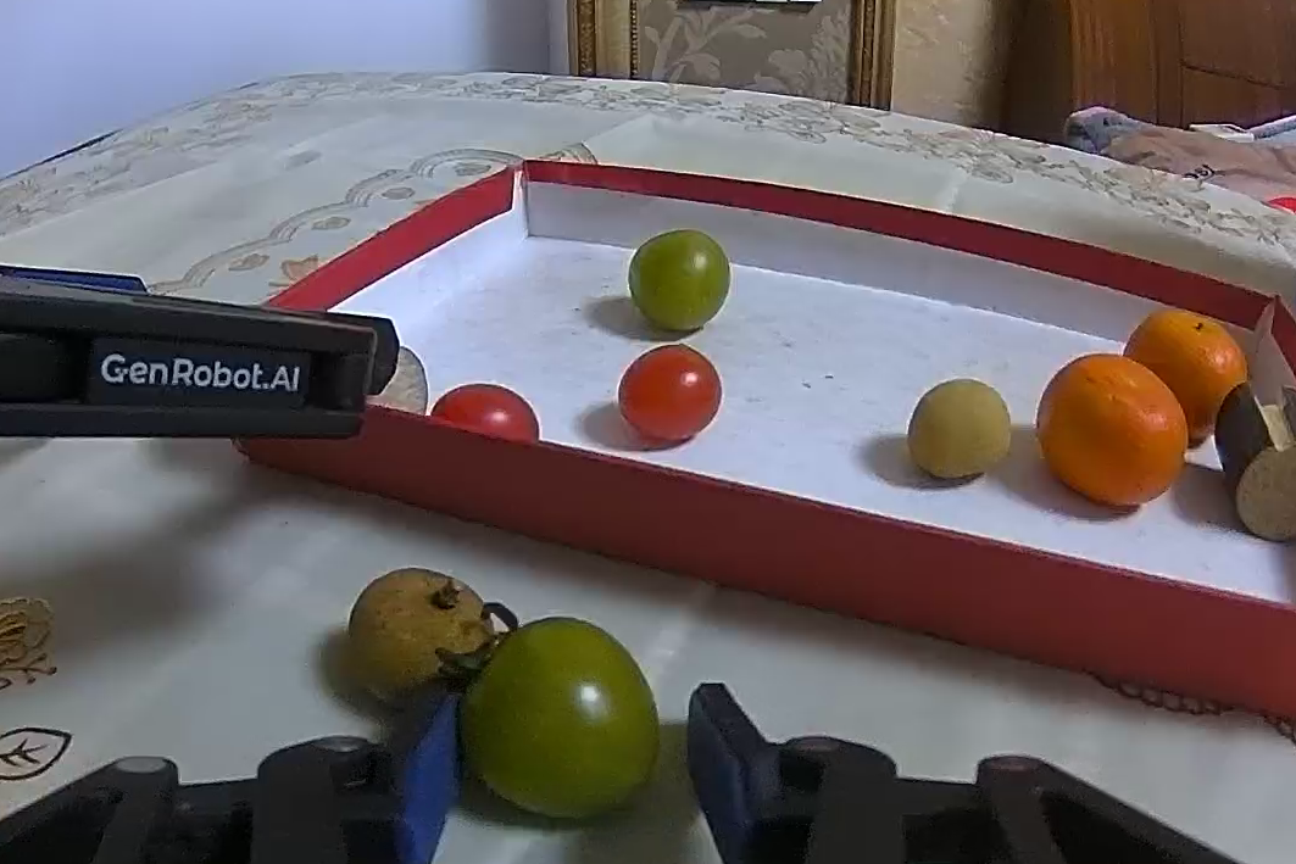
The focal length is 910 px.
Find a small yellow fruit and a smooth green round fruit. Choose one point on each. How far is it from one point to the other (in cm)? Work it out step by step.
Small yellow fruit: at (963, 429), depth ≈ 21.9 cm
Smooth green round fruit: at (556, 720), depth ≈ 12.9 cm
Gap across the image ≈ 11.3 cm
Depth gap = 21.9 − 12.9 = 9.0 cm
Distance = √(gap across the image² + depth gap²) = √(11.3² + 9.0²) = 14.4 cm
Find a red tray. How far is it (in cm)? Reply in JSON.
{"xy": [855, 307], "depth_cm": 31.8}
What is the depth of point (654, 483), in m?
0.19
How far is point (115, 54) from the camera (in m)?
0.85
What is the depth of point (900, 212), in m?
0.32
